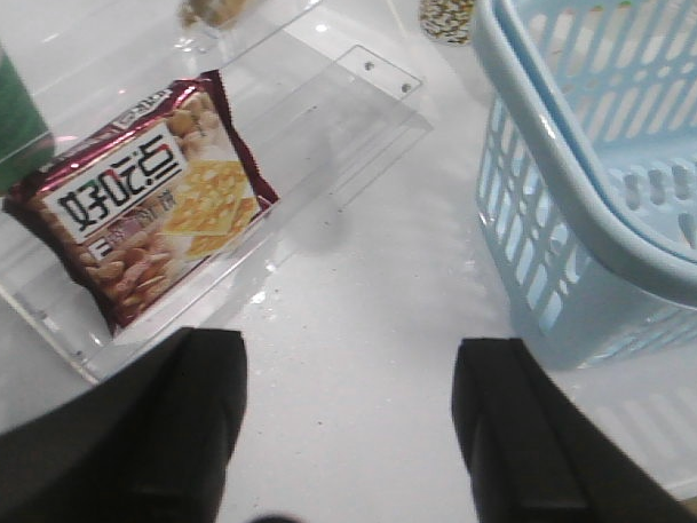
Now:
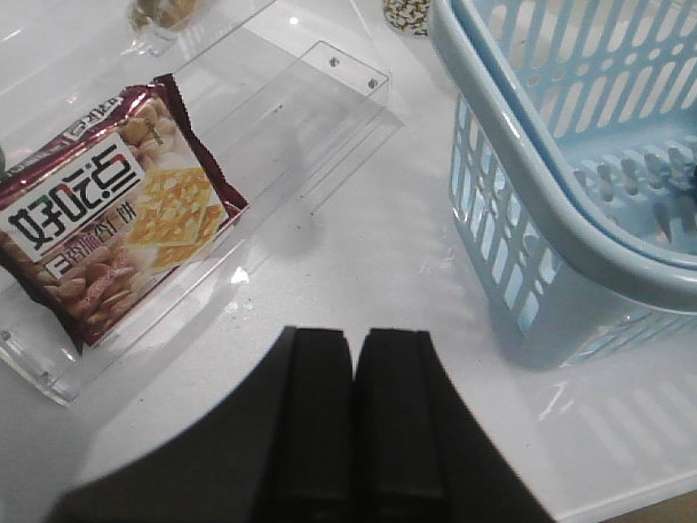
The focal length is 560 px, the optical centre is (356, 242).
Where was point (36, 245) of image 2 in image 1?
[81, 227]
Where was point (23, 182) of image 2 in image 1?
[74, 166]
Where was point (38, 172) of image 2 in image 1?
[88, 157]
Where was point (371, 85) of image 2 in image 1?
[404, 89]
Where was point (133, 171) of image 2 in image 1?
[176, 160]
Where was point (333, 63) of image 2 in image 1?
[368, 67]
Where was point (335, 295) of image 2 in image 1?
[361, 291]
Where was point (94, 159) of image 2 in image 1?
[141, 147]
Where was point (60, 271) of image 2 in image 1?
[101, 254]
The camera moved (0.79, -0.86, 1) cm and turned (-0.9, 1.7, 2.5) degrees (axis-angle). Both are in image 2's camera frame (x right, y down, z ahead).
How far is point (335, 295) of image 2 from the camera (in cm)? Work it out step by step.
Same point in image 1: (361, 291)
Lens distortion: small
Without the rotation = (361, 291) rotated by (0.9, -1.7, -2.5) degrees = (346, 282)
Parallax in y = 282 - 295 = -13 px
Pixels from centre = 282 - 242 = 40 px
Depth = (focal length * move down - pixels from centre * move ahead) / parallax = (560 * (-0.86) - 40 * 1) / (-13) = (-481.6 - 40) / (-13) = -521.6 / (-13) = 40.1 cm
